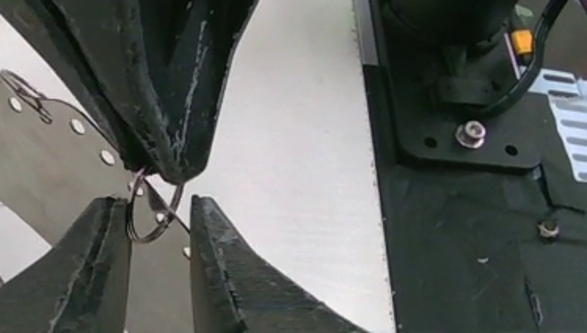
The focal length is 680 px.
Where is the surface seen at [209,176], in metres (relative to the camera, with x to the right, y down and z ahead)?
(-0.039, 0.005, 0.309)

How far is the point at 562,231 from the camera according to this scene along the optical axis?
0.34 meters

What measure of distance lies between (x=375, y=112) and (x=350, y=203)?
5.7 cm

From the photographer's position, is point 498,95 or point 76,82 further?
point 498,95

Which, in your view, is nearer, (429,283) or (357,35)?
(429,283)

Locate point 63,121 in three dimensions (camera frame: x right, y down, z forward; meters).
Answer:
(-0.054, -0.010, 0.154)

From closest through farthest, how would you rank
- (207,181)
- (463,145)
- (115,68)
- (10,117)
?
1. (115,68)
2. (10,117)
3. (207,181)
4. (463,145)

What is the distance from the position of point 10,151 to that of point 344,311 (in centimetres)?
16.7

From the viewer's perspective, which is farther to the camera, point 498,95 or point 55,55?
point 498,95

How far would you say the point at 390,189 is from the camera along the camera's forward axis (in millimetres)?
329

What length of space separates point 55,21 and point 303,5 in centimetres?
28.7

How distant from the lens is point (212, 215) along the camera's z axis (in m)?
0.13

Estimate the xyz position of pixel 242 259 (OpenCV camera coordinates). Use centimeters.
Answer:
(-0.8, 1.4, 10.7)

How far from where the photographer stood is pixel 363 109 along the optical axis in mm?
351

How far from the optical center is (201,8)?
0.405 feet

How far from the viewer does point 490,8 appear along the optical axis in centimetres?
35.0

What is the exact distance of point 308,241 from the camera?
0.998ft

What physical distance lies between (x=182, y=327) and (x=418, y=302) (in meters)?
0.15

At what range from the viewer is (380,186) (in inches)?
12.95

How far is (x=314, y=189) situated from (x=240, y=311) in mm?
235

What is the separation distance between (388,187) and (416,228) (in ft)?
0.07

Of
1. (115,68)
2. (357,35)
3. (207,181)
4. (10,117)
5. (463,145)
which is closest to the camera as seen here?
(115,68)

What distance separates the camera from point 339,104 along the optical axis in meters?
0.35
